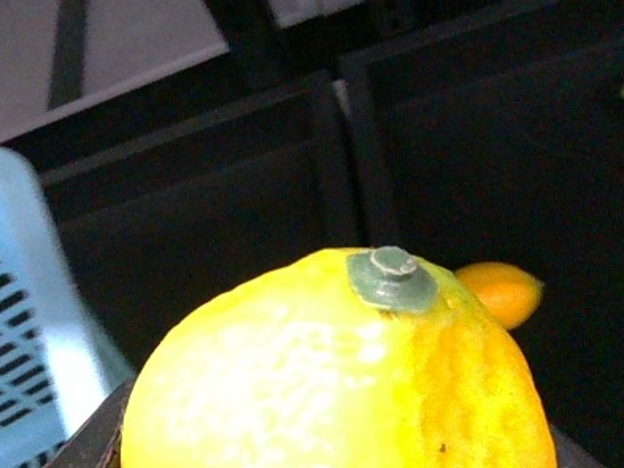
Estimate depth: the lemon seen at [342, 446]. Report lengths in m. 0.062
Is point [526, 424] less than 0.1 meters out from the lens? Yes
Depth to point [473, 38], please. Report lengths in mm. 672
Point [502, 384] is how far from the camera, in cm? 7.2
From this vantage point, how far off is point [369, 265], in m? 0.072
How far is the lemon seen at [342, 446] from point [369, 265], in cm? 2.0
